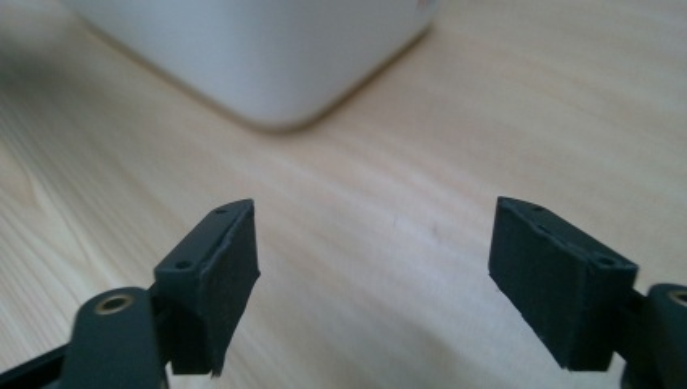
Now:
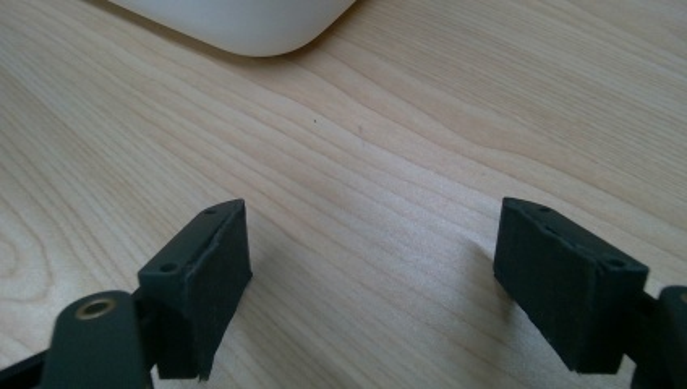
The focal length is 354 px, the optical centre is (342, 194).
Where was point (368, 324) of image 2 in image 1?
out of view
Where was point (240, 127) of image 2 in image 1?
[328, 227]
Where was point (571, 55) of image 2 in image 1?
[610, 157]
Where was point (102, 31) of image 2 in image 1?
[201, 134]
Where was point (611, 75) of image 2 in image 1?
[649, 176]
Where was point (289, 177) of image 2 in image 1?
[375, 275]
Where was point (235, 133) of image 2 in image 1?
[325, 233]
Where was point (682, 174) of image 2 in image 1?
out of view
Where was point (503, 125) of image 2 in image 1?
hidden
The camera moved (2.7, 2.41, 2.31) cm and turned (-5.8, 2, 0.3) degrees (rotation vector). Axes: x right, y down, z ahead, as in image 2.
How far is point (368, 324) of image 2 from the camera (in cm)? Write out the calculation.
In image 1: out of view, so can't triangulate
Depth ≈ 9.9 cm
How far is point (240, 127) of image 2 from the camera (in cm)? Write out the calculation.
In image 1: (328, 227)
Lens distortion: small
Without the rotation = (328, 227) rotated by (5.8, -2, -0.3) degrees = (316, 191)
Disparity in x = 316 - 240 = 76 px
Pixels from centre = 316 - 342 = -26 px
Depth = (focal length · move right - pixels from centre · move ahead) / disparity = (354 · 2.7 - (-26) · 2.31) / 76 = (955.8 - (-60.06)) / 76 = 1015.86 / 76 = 13.4 cm
